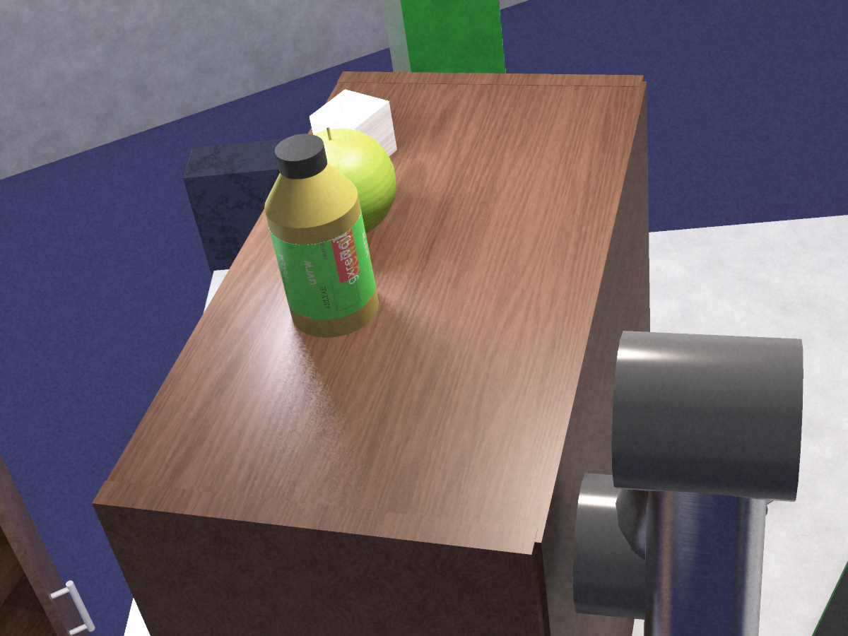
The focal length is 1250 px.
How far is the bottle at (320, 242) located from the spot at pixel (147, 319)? That's roughly 8.1 feet.
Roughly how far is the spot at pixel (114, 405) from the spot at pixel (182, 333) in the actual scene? About 0.9 feet.
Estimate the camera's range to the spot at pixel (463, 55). It's roughly 10.8 feet from the lens.
